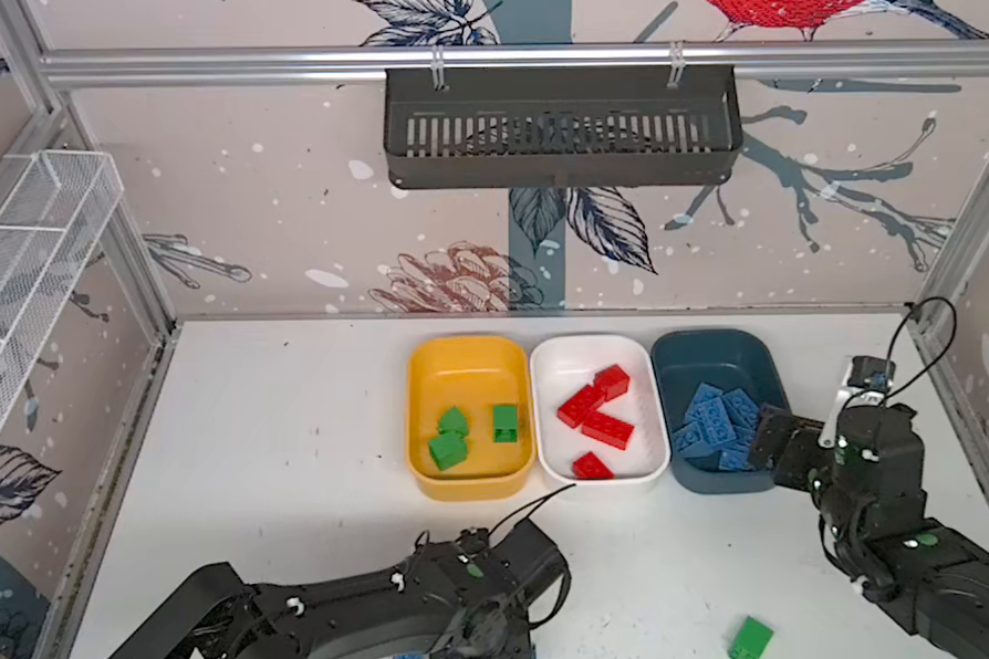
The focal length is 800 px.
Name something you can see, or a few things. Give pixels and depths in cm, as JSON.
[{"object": "red square lego", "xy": [612, 382], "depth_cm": 111.5}, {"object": "black hanging wire basket", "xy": [668, 136], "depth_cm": 107.8}]
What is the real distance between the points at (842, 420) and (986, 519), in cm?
49.8
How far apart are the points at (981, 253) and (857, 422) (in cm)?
66.1
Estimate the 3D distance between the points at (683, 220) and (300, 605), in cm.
85.2
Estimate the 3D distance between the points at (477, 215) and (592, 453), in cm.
37.9
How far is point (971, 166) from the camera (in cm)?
108.3
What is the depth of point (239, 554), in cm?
98.0
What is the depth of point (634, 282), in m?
1.245
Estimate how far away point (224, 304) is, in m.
1.264
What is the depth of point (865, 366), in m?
0.734
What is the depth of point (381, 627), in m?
0.548
